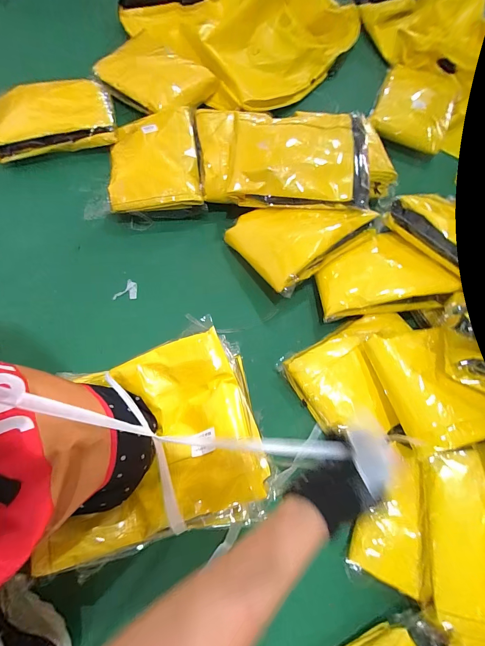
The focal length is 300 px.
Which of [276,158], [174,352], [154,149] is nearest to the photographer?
[174,352]

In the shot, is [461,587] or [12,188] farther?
[12,188]

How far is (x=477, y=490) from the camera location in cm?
52.1

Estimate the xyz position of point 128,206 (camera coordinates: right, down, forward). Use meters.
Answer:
(-0.289, -0.295, 0.768)

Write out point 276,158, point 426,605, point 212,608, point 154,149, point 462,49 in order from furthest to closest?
point 462,49 > point 154,149 > point 276,158 > point 426,605 > point 212,608

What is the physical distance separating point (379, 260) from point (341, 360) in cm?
27.5

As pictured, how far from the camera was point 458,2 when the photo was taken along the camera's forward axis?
3.818 feet

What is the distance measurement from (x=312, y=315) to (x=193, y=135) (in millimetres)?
590

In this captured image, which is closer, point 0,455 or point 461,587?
point 0,455

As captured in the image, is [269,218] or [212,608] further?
[269,218]

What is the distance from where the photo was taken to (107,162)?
88.4 centimetres

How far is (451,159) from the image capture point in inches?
38.59

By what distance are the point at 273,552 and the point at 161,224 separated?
78.7 cm

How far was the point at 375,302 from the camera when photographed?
68.0 centimetres

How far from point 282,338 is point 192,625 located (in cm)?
56.6

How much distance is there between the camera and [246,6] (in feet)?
3.319

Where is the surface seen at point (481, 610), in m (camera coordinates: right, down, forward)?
(0.359, 0.432, 0.456)

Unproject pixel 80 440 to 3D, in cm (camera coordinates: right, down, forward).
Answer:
(-18.1, 13.1, 34.0)

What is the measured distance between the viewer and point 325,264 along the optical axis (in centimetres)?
73.6

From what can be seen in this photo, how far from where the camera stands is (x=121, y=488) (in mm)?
386

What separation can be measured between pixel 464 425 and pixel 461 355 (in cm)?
11.7

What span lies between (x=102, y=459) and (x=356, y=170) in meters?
0.787

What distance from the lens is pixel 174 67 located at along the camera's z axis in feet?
3.093
